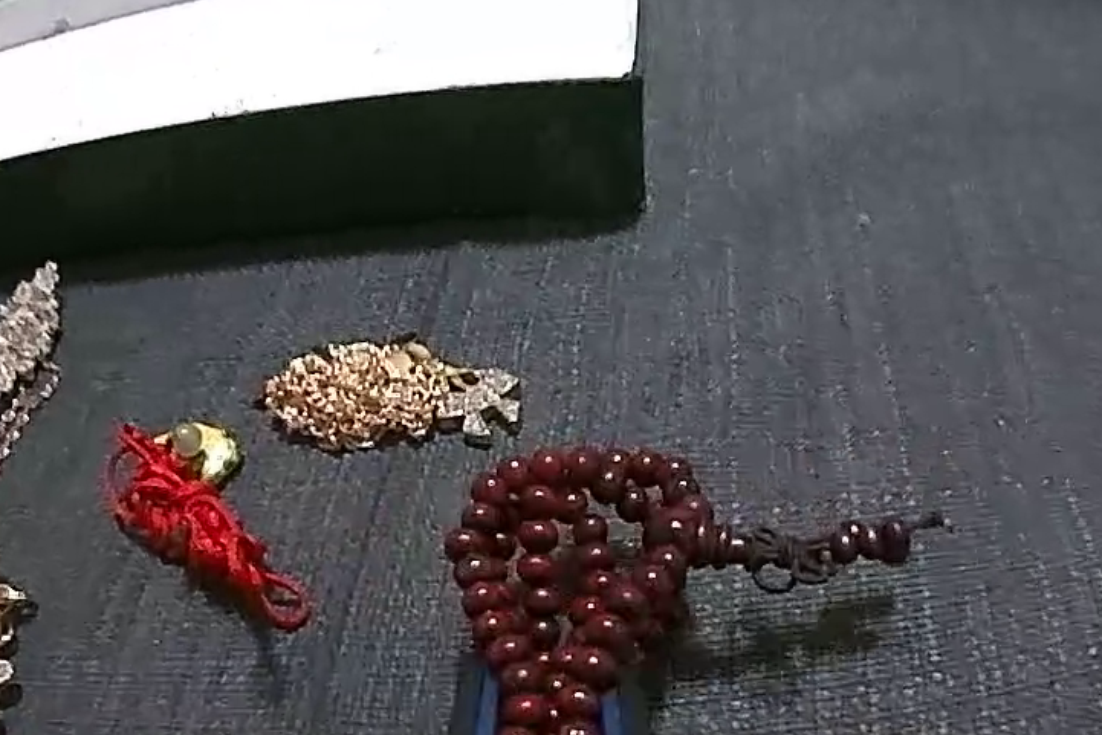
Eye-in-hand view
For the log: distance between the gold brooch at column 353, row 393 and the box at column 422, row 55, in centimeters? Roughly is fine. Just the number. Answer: 16
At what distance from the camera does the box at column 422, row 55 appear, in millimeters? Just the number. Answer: 288
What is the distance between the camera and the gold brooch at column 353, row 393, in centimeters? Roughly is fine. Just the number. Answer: 18
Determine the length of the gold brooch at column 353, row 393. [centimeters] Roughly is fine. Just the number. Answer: 5
